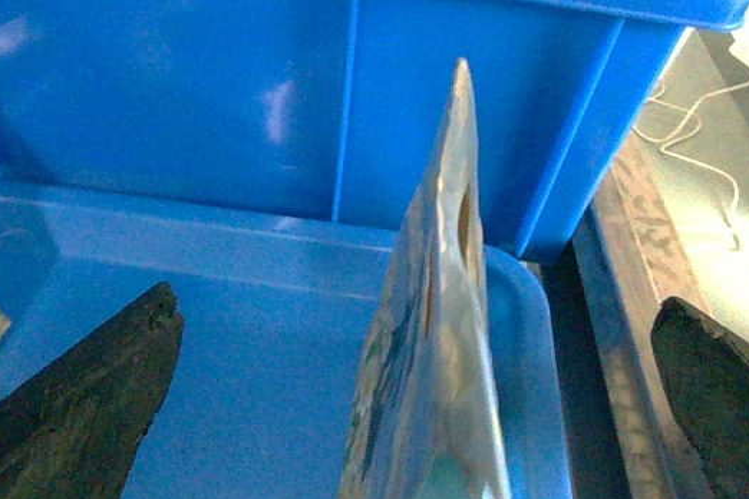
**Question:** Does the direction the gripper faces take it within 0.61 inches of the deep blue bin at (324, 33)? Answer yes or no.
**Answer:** No.

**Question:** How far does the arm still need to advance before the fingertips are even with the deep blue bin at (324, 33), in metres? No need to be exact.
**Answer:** 0.14 metres.

